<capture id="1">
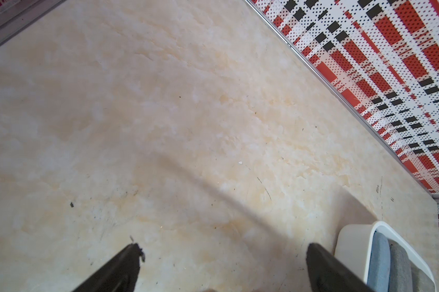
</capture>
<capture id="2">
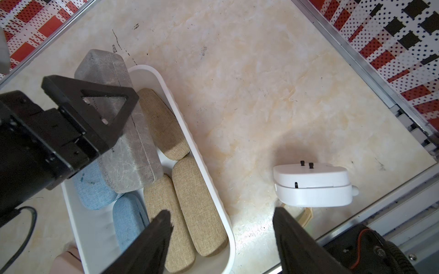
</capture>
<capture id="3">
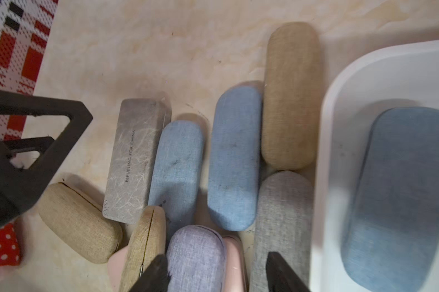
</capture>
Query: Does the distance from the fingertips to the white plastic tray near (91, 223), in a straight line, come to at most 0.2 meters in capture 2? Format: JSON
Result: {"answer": false}
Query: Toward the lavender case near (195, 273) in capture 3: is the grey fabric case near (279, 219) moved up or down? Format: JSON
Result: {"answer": "down"}
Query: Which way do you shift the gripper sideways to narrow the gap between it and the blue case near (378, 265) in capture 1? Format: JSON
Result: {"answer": "right"}
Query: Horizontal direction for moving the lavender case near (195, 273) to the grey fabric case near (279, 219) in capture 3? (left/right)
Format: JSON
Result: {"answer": "right"}
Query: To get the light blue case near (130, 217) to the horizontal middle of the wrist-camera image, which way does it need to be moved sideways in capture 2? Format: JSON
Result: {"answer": "right"}
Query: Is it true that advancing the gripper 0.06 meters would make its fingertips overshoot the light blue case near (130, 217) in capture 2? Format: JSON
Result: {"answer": false}
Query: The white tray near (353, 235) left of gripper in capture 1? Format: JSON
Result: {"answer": false}
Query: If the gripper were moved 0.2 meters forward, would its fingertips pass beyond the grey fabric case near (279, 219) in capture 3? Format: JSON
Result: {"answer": true}
